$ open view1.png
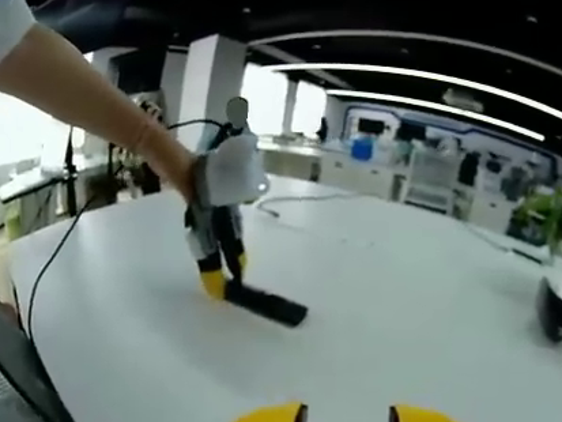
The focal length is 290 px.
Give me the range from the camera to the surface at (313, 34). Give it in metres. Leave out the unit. 3.54
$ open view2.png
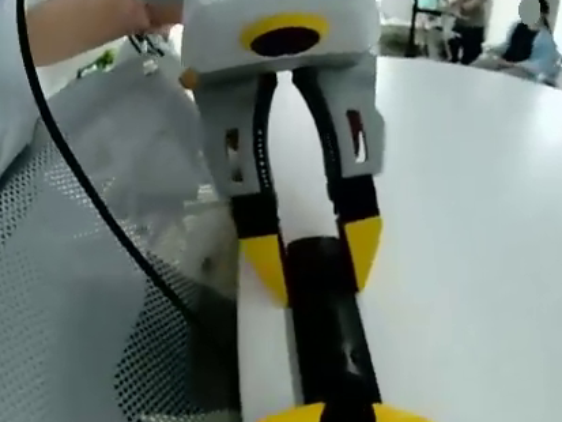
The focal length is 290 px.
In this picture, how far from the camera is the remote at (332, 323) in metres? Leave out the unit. 0.13
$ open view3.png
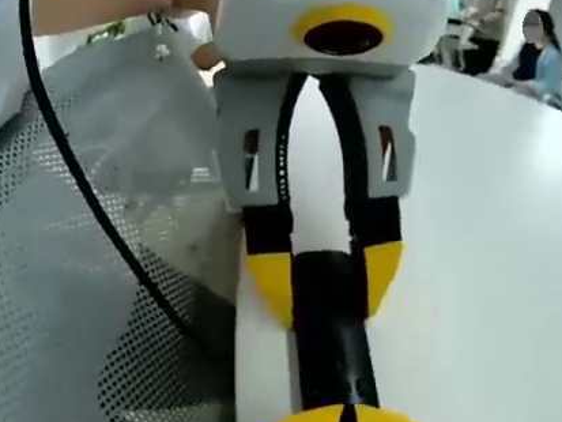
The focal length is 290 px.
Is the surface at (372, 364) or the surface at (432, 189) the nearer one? surface at (372, 364)
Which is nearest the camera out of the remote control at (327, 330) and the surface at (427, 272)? remote control at (327, 330)
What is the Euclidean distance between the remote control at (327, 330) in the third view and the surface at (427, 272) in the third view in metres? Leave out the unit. 0.09
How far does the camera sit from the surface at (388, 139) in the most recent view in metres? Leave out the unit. 0.12
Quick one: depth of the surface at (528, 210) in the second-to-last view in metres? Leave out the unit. 0.19
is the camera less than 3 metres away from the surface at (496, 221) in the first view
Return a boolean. True
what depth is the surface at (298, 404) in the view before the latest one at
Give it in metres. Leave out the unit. 0.12
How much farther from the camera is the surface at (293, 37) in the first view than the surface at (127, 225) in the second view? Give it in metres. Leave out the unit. 3.55
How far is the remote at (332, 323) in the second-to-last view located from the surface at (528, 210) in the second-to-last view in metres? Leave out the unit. 0.22
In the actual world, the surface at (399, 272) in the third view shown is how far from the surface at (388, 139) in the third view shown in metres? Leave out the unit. 0.09
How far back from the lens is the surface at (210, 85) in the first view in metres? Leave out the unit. 3.86
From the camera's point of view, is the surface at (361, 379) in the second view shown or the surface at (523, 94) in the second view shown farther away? surface at (523, 94) in the second view shown
